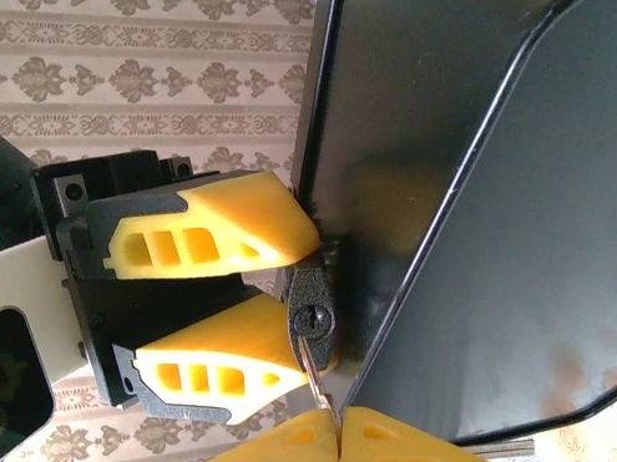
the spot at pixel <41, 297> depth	17.6 centimetres.
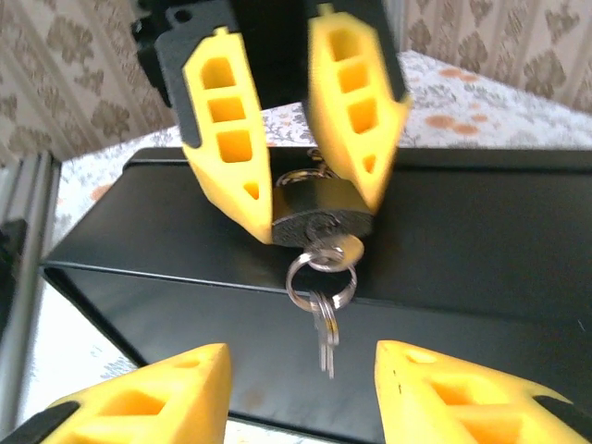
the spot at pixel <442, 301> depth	11.8 centimetres.
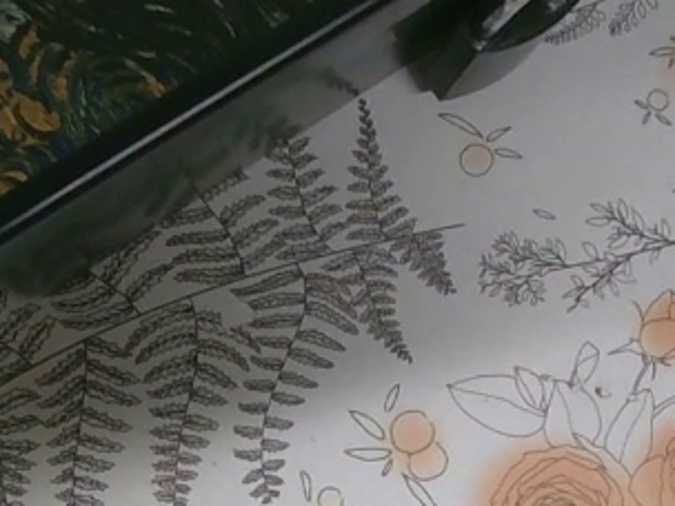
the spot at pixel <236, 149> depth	16.6 centimetres.
